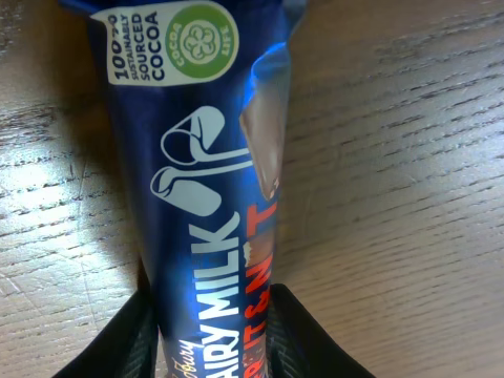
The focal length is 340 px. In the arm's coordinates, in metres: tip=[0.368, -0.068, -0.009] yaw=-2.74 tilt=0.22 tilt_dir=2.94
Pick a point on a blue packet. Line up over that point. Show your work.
Blue packet: pixel (193, 58)
Spot straight below the gripper: (205, 312)
Offset right in the image ≈ -0.003 m
Offset up in the image ≈ 0.069 m
Image right, in the arm's axes = (cos(yaw), sin(yaw)) = (cos(-2.74), sin(-2.74)) = (-0.920, -0.391)
Image up, in the arm's axes = (-sin(yaw), cos(yaw)) = (0.391, -0.920)
Move = offset right × image right + offset up × image up = -0.003 × (-0.920, -0.391) + 0.069 × (0.391, -0.920) = (0.030, -0.062) m
Target = tip + move = (0.368, -0.068) + (0.030, -0.062) = (0.398, -0.130) m
Distance to move = √(0.030² + (-0.062)²) = 0.069 m
Lined up to begin with (within 0.02 m)? 0.069 ≥ 0.02, so no
